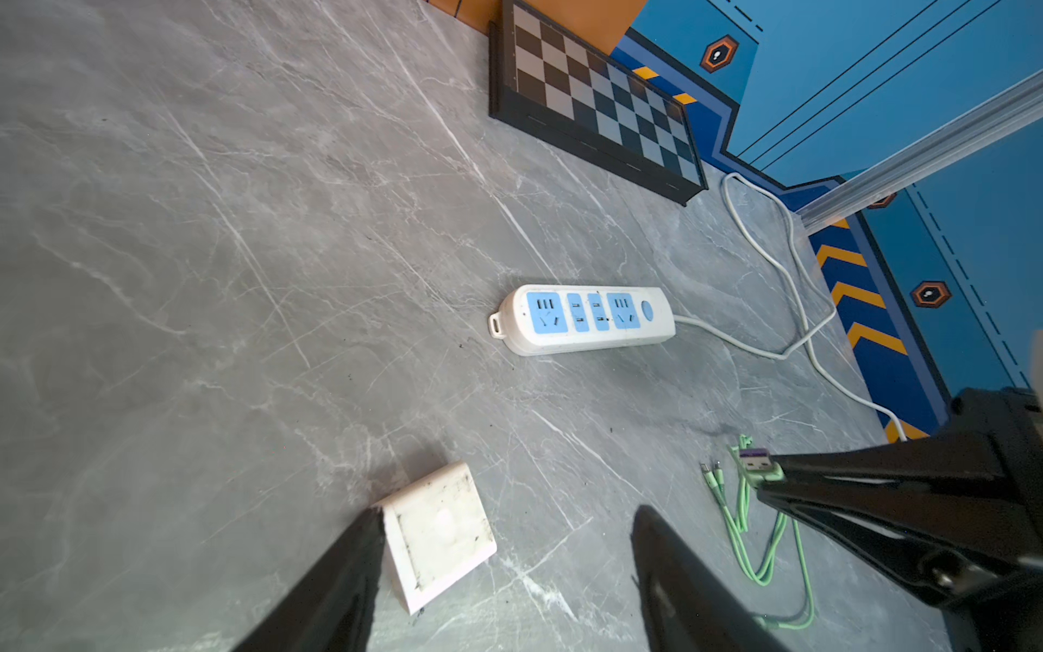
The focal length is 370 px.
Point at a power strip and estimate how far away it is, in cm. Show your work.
Pixel: (548, 318)
Edge pixels: (577, 285), (584, 350)
Apparent size = √((584 - 577)² + (350 - 285)²) = 65 px
True size ≈ 5.4 cm
Distance = focal length · true size / apparent size = 370 · 5.4 / 65 = 30.7 cm
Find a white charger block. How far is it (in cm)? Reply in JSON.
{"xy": [436, 524], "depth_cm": 20.6}
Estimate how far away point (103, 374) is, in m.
0.184
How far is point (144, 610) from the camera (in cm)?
16.5
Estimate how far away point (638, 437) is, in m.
0.339
